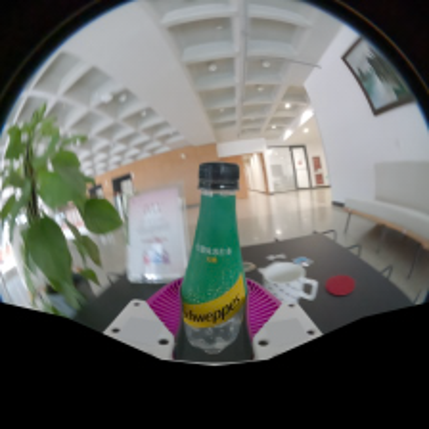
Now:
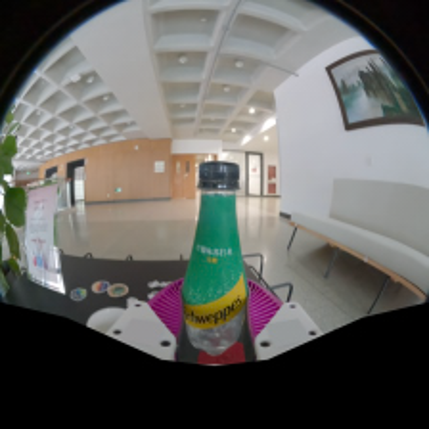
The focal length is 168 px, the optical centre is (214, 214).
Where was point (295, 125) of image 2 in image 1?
[331, 116]
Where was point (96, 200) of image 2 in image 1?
hidden
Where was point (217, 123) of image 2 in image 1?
[257, 122]
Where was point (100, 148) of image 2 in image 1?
[145, 161]
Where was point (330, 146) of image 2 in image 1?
[365, 133]
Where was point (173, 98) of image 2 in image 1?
[211, 105]
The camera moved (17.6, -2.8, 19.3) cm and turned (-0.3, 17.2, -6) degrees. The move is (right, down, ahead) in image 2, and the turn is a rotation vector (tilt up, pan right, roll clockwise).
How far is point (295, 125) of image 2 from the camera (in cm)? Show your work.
In image 1: (331, 116)
Lens distortion: too large to triangulate
Depth: about 245.2 cm
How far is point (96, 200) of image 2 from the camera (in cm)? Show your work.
In image 1: hidden, so can't triangulate
Depth: about 629.2 cm
